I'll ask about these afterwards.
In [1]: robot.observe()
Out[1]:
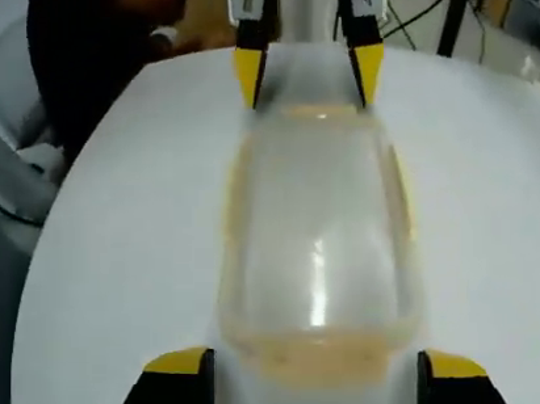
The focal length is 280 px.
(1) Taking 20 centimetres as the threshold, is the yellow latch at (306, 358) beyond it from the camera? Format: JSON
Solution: {"result": false}
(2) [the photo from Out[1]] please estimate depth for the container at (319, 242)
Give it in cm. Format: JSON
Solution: {"result_cm": 16.0}
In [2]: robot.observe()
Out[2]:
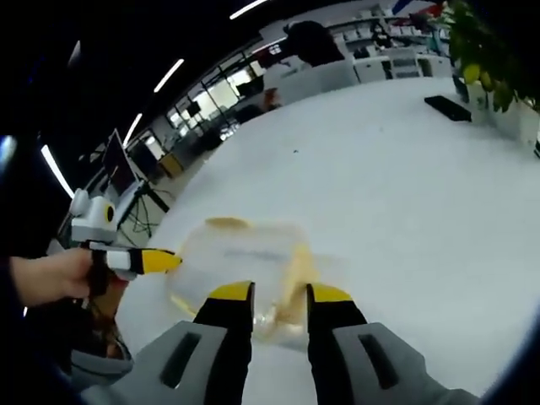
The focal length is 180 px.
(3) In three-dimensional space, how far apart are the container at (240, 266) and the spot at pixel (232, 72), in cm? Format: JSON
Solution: {"result_cm": 541.8}
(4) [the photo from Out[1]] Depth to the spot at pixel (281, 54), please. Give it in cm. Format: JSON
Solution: {"result_cm": 31.2}
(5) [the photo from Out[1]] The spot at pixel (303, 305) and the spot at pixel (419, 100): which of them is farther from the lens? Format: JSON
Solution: {"result": "spot at pixel (419, 100)"}
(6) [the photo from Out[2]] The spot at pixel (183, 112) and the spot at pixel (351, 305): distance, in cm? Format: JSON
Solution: {"result_cm": 604.4}
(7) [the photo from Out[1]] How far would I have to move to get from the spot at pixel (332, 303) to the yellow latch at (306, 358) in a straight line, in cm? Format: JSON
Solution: {"result_cm": 3.3}
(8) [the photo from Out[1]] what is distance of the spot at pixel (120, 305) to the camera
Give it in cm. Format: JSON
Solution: {"result_cm": 15.5}
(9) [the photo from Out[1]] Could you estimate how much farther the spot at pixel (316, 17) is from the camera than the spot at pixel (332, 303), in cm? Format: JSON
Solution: {"result_cm": 148.3}
